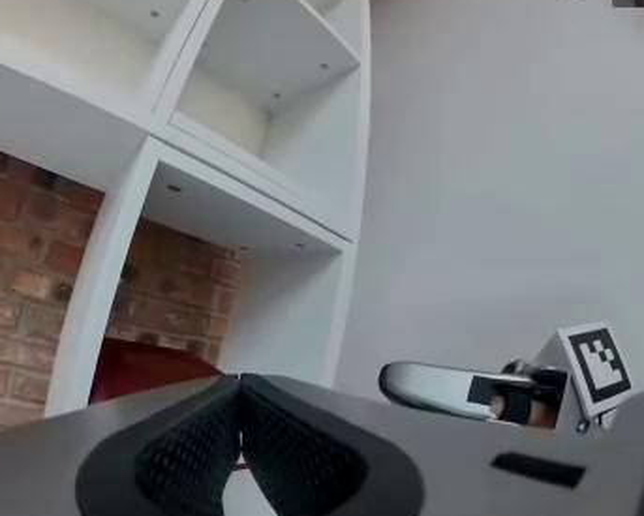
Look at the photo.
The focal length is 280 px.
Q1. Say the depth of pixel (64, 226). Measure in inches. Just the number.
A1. 12.7

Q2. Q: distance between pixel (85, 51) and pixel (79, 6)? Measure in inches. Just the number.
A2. 3.9

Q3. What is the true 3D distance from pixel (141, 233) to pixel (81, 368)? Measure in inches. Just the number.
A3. 13.6

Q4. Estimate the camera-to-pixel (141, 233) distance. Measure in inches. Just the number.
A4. 16.8

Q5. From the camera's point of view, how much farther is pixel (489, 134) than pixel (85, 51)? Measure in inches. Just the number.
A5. 13.3

